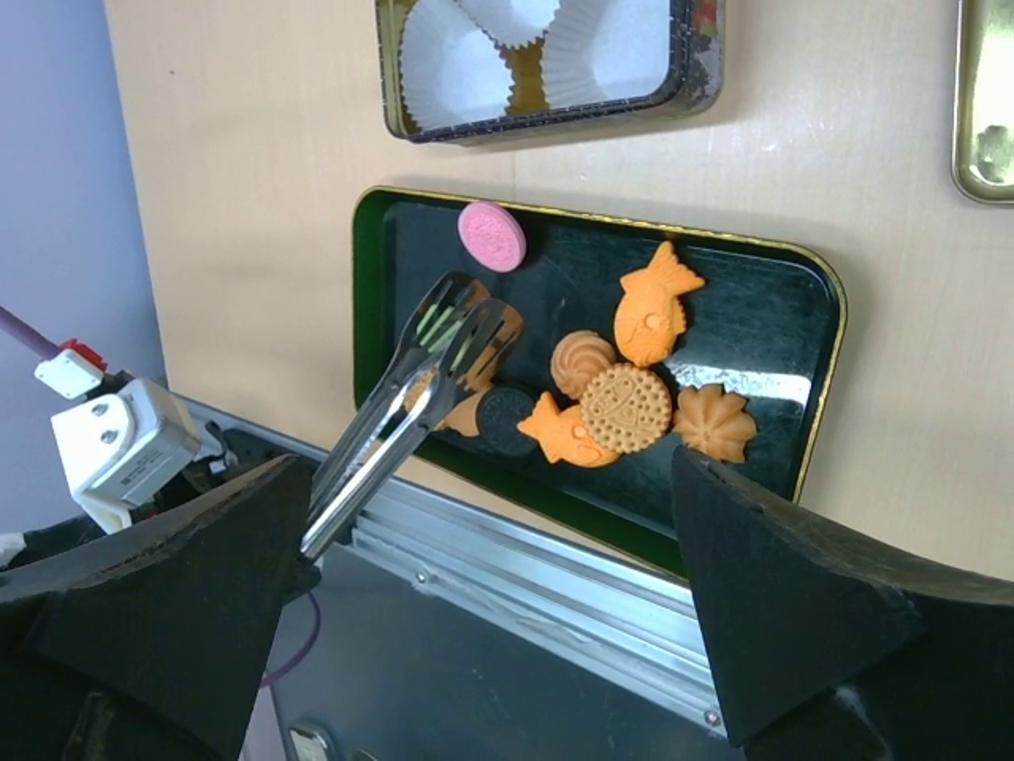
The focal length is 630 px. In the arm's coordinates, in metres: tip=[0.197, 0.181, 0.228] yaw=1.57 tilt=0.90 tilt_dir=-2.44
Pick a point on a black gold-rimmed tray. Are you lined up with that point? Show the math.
Black gold-rimmed tray: at (766, 332)
Where the gripper would land, going straight down: (765, 347)
Gap right in the picture ≈ -0.001 m
Gap up in the picture ≈ 0.008 m
Picture right, in the arm's axes = (cos(yaw), sin(yaw)) = (cos(1.57), sin(1.57)) = (0.001, 1.000)
Picture up, in the arm's axes = (-sin(yaw), cos(yaw)) = (-1.000, 0.001)
Move = gap right * picture right + gap up * picture up = -0.001 * (0.001, 1.000) + 0.008 * (-1.000, 0.001) = (-0.008, -0.001) m
New position = tip + move = (0.197, 0.181) + (-0.008, -0.001) = (0.189, 0.180) m
Length of the move = sqrt((-0.008)^2 + (-0.001)^2) = 0.008 m
Lined up (within 0.02 m)? 0.008 < 0.02, so yes
